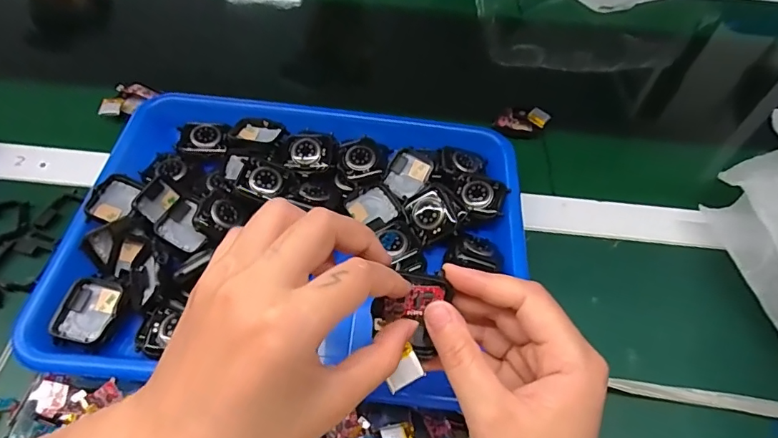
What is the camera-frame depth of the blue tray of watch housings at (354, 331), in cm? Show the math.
Edge pixels: (68, 227), (527, 273)
Actual size across the line of sight ≈ 35.4 cm
Size in the image = √((527 - 68)² + (273 - 227)²) = 461 px
Focal length ≈ 480 px
Distance from the camera = focal length · actual size / size in the image = 480 · 35.4 / 461 = 36.9 cm
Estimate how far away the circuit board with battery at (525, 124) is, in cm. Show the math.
Edge pixels: (493, 122), (548, 122)
Actual size across the line of sight ≈ 5.6 cm
Size in the image = 548 - 493 = 55 px
Distance from the camera = focal length · actual size / size in the image = 480 · 5.6 / 55 = 48.9 cm
